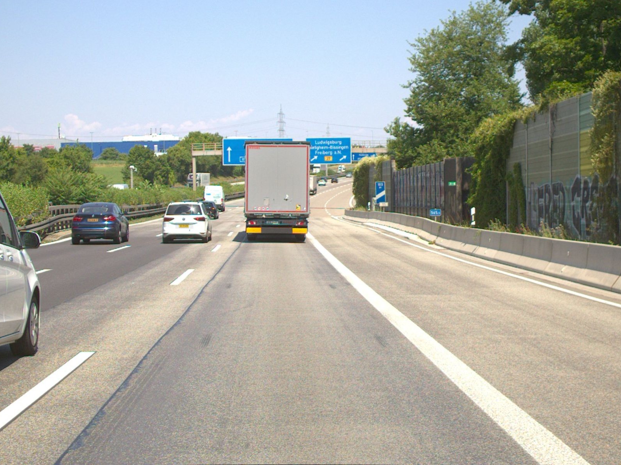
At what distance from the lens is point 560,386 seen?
11456 mm

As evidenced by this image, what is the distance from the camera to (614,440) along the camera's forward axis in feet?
28.8

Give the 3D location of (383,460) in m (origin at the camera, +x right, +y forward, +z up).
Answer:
(0.44, 7.98, -1.36)

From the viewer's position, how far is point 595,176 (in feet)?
121

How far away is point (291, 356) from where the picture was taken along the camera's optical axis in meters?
13.4

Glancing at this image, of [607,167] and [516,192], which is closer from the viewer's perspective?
[607,167]

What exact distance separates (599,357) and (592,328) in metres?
3.39

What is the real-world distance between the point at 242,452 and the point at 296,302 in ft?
40.9

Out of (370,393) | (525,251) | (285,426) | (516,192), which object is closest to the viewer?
(285,426)

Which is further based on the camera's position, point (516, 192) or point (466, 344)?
point (516, 192)

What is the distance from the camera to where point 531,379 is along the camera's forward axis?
11811mm

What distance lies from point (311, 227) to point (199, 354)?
37.8 metres

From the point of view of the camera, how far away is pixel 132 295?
2206 cm

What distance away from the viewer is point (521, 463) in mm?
7964

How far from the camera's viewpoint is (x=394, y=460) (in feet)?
26.0

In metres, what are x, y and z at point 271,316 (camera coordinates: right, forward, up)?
(-0.53, 18.11, -1.14)

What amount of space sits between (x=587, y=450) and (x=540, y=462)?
574mm

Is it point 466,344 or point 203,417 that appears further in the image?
point 466,344

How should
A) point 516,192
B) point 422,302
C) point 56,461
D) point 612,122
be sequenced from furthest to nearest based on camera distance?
1. point 516,192
2. point 612,122
3. point 422,302
4. point 56,461

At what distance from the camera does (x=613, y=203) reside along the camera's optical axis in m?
33.7

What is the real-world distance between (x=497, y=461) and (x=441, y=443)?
0.68 m

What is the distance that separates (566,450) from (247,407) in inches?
108

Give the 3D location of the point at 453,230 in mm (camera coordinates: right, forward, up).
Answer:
(5493, 51062, 76)
